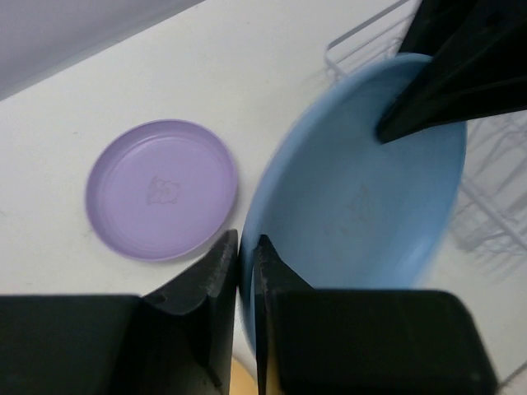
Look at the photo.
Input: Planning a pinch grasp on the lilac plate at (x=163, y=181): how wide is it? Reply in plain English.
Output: Somewhere near 0.200 metres.
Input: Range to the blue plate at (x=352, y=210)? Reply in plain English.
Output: About 0.204 metres.
